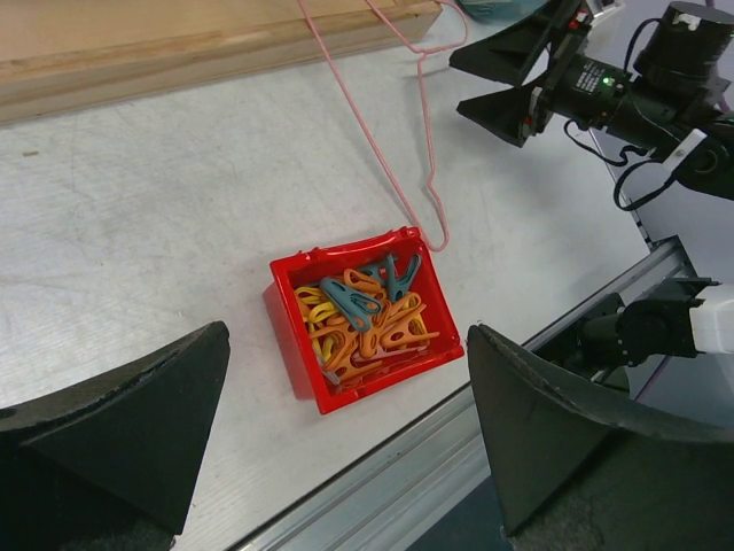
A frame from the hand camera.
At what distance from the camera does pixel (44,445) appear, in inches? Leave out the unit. 2.5
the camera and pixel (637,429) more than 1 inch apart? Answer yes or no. Yes
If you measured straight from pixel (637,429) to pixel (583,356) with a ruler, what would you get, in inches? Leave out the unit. 21.2
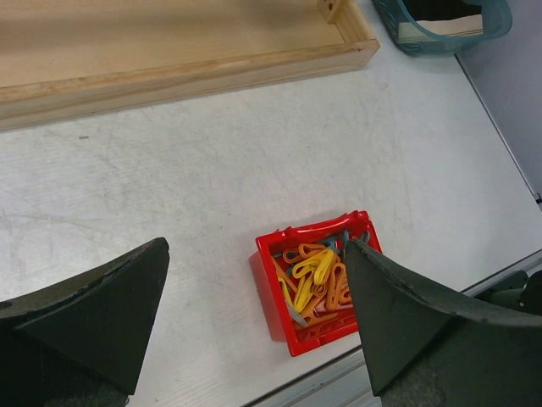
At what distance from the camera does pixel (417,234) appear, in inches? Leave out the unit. 19.8
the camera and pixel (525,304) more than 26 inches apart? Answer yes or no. No
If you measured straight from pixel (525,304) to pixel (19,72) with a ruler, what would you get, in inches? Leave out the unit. 26.6
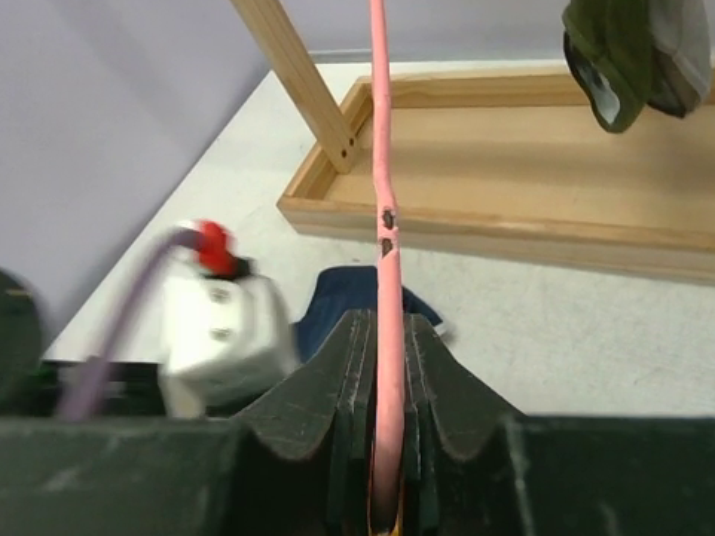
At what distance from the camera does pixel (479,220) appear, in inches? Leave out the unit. 21.8
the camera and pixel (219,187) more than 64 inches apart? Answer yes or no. No
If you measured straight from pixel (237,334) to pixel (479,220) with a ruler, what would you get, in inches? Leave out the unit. 14.8
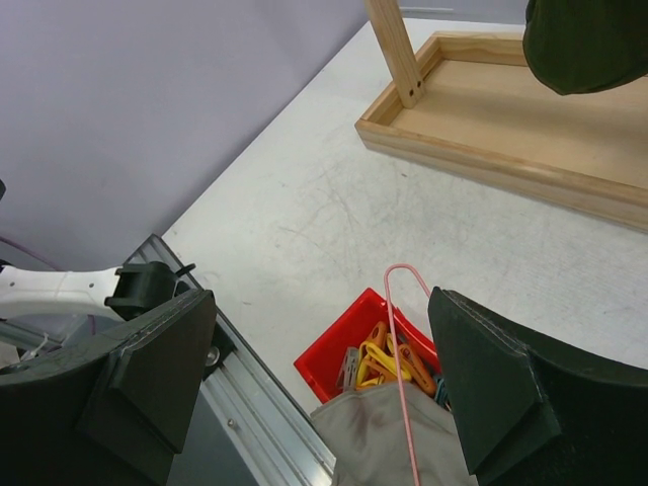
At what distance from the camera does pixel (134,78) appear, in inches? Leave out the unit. 26.9
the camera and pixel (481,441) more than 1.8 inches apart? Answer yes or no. Yes
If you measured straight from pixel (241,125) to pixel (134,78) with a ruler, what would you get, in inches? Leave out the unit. 8.9
